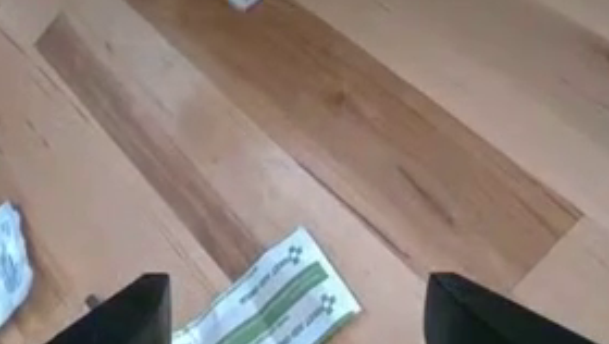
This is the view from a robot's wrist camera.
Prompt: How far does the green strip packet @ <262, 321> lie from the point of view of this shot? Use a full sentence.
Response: The green strip packet @ <262, 321> lies at roughly 22.7 centimetres from the camera.

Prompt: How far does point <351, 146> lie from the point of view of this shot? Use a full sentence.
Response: Point <351, 146> lies at roughly 23.5 centimetres from the camera.

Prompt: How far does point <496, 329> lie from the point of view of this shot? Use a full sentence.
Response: Point <496, 329> lies at roughly 8.4 centimetres from the camera.

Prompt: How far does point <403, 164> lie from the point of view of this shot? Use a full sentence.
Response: Point <403, 164> lies at roughly 22.6 centimetres from the camera.

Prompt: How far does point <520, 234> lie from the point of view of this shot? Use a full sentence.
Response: Point <520, 234> lies at roughly 20.4 centimetres from the camera.

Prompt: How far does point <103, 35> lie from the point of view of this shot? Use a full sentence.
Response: Point <103, 35> lies at roughly 30.2 centimetres from the camera.

